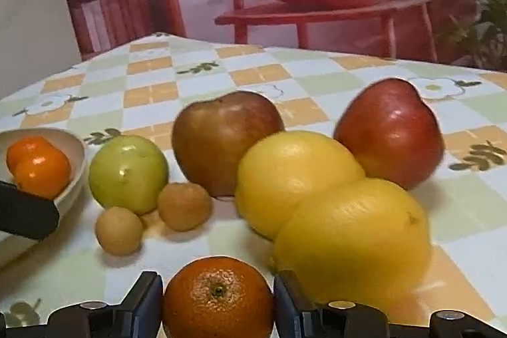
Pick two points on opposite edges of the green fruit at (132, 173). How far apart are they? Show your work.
Physical size ≈ 4.7 cm
Edge pixels: (89, 165), (167, 181)
Size in pixels = √((167 − 89)² + (181 − 165)²) = 80 px
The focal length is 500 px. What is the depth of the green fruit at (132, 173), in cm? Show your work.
Distance = focal length × physical size / size in pixels = 500 × 4.7 / 80 = 29.4 cm
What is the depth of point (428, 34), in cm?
97.8
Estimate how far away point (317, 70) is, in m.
0.483
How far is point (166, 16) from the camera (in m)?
0.923
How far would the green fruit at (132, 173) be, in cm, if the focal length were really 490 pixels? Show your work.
Distance = focal length × physical size / size in pixels = 490 × 4.7 / 80 = 28.8 cm
